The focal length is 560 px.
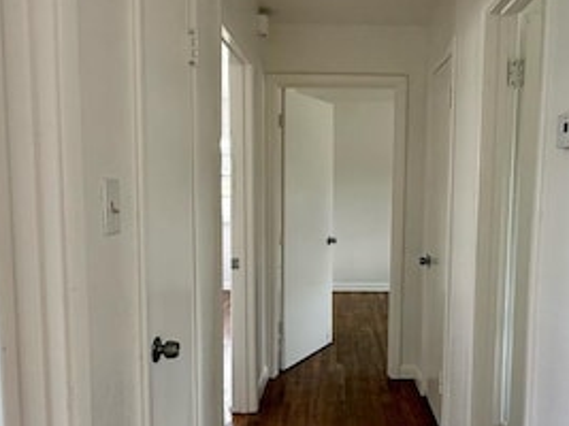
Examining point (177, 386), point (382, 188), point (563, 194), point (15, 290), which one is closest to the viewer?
point (15, 290)

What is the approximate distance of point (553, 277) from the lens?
4.58 ft

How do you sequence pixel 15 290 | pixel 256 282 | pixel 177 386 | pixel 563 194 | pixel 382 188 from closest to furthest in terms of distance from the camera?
pixel 15 290, pixel 563 194, pixel 177 386, pixel 256 282, pixel 382 188

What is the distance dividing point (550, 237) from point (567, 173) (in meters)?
0.19

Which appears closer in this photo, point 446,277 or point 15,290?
point 15,290

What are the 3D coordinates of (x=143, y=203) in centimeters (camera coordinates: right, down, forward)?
(-34, -2, 150)

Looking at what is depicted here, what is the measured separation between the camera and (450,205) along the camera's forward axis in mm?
2735

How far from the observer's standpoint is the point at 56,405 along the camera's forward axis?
1097 millimetres

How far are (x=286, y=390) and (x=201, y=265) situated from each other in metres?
1.80

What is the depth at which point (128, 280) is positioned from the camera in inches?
55.8

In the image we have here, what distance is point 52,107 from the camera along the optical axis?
3.53 feet

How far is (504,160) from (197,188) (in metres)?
1.21

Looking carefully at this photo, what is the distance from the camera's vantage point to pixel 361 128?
6.91 meters

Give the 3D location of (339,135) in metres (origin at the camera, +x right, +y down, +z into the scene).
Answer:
(0.73, -0.93, 6.94)

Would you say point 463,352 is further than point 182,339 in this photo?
Yes

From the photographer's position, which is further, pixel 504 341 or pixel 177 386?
pixel 504 341

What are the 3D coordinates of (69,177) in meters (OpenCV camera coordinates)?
(-0.38, -0.06, 1.10)

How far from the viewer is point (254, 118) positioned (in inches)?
127

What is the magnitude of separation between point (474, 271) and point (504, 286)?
0.44 ft

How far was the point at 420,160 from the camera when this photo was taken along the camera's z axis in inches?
142

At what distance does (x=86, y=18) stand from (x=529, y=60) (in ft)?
5.32

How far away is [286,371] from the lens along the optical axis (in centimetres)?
396

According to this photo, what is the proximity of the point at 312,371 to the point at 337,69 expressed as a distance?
6.87ft
